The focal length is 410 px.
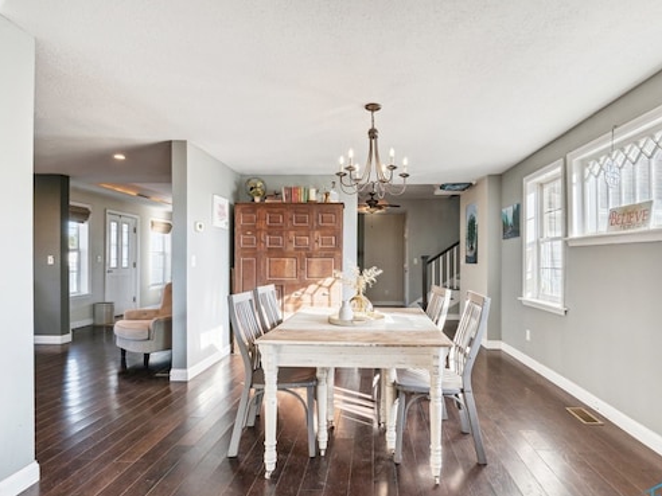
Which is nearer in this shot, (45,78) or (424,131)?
(45,78)

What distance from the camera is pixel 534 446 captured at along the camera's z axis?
2.47m

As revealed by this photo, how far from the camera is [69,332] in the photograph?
611 centimetres

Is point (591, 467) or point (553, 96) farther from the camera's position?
point (553, 96)

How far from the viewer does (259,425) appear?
116 inches

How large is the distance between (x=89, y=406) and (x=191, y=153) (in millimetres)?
2437

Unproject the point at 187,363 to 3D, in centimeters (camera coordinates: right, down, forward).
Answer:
(-139, 114, 410)

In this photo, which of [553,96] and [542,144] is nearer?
[553,96]

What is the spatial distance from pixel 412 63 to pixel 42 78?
2353 millimetres

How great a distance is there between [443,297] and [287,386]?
1.33 meters

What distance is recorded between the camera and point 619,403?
108 inches

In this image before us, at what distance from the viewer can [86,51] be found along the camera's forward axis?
7.89 ft

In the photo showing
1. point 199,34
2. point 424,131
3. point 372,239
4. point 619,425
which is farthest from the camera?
point 372,239

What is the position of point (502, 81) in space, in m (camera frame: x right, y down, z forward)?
(1.11, -1.07, 2.56)

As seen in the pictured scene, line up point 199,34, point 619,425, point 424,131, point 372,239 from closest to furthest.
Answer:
point 199,34 < point 619,425 < point 424,131 < point 372,239

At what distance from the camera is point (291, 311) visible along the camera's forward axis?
16.9 ft

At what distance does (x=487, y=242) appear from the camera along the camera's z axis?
5.49 meters

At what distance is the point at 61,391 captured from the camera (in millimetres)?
3811

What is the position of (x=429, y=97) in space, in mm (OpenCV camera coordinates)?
(709, -1069, 2860)

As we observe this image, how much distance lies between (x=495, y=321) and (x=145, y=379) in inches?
168

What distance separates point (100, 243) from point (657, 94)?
8287mm

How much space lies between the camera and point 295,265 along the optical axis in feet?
17.0

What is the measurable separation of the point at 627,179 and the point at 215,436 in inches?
135
